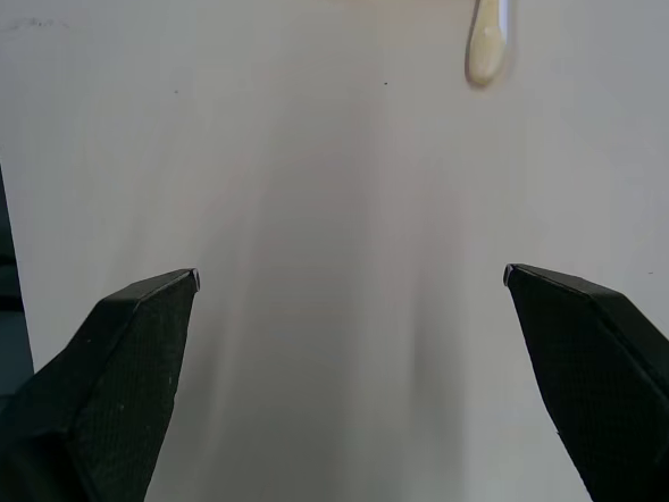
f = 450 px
Query: How far away does the spot located at (488, 41) sit from the point where this was shot?
Result: About 8.7 in
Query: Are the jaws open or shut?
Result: Open
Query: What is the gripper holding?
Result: The gripper isn't holding anything.
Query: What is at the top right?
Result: A slim cream object with a rounded end
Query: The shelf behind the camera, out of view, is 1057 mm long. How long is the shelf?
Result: The shelf is 1057 mm long.
